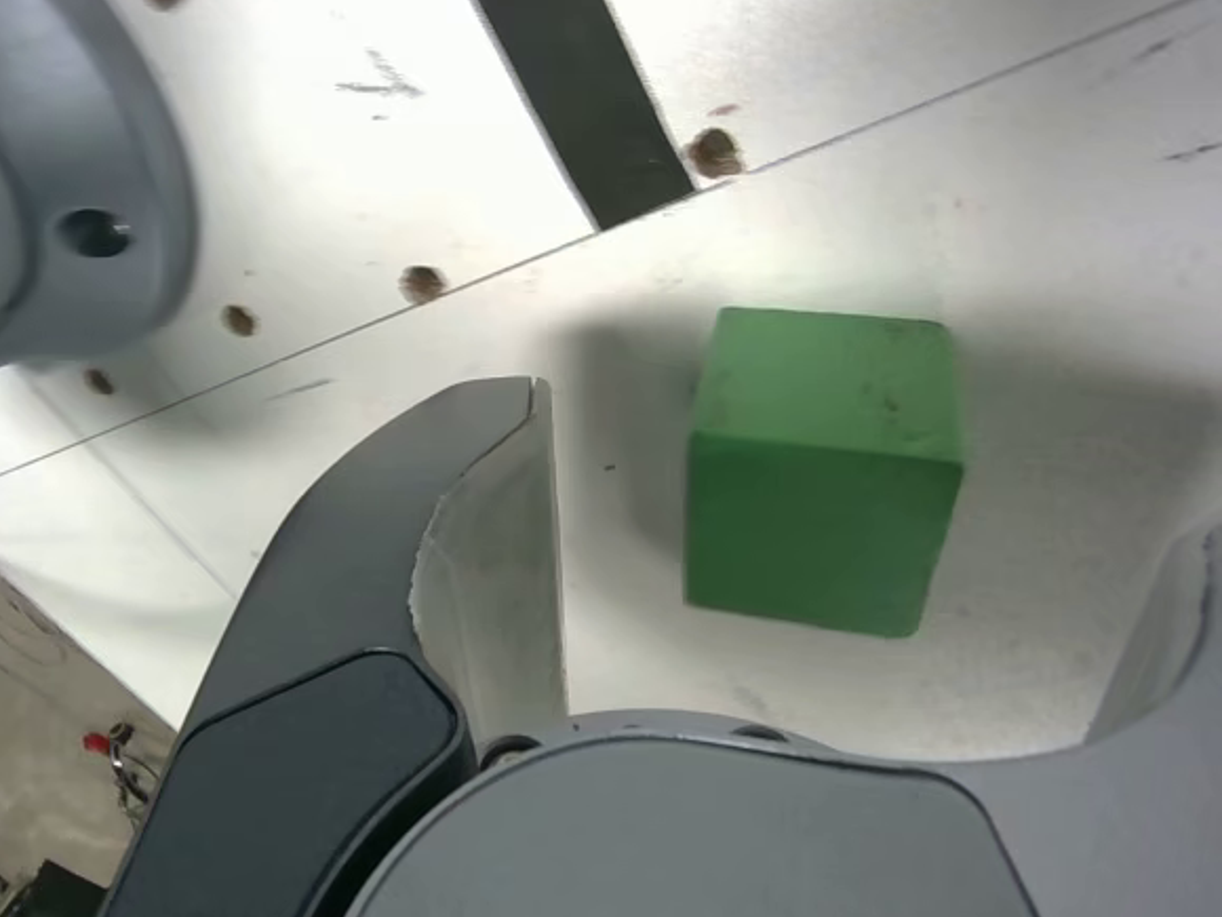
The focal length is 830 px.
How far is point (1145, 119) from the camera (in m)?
0.116
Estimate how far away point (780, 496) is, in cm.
12.6
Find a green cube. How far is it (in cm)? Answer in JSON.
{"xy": [824, 471], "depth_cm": 12.2}
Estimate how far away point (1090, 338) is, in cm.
13.7
